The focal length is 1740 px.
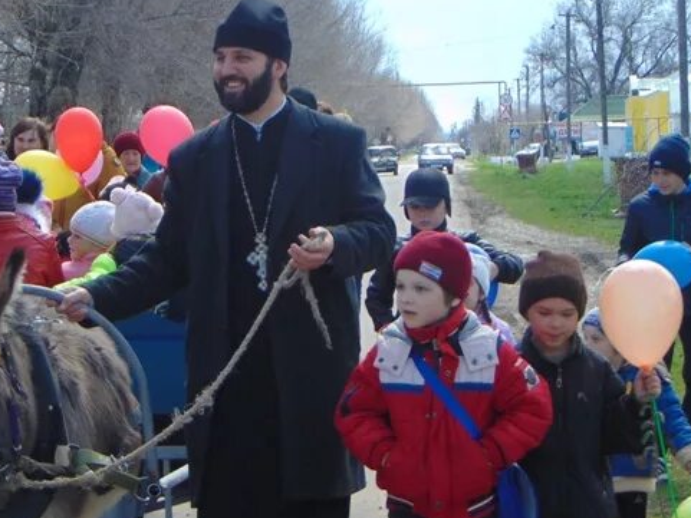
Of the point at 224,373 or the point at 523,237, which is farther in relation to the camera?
the point at 523,237

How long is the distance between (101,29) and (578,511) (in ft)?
78.0

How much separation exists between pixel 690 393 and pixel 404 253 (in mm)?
4389

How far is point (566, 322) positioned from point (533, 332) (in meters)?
0.13

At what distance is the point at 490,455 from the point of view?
17.2 feet

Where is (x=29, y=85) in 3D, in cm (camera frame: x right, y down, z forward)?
(-538, -296, 2930)

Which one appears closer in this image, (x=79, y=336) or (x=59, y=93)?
(x=79, y=336)

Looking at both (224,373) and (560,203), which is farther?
(560,203)

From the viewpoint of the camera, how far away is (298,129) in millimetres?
5803

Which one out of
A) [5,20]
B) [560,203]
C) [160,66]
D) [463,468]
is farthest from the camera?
[560,203]

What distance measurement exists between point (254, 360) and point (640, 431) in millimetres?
1295

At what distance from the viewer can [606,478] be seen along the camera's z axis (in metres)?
5.80

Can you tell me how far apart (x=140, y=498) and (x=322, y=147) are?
163cm

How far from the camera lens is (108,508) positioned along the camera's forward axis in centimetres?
659

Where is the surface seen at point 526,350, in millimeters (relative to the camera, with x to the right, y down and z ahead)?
(600, 305, 5826)

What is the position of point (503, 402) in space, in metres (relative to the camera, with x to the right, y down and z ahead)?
(0.47, 0.43, 5.26)

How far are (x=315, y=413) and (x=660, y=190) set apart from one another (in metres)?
4.18

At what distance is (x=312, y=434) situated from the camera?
18.4 feet

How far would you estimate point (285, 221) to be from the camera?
5741 millimetres

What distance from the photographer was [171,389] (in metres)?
7.89

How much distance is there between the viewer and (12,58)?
28583 mm

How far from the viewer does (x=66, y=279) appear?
852 cm

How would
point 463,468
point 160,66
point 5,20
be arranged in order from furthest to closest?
1. point 160,66
2. point 5,20
3. point 463,468
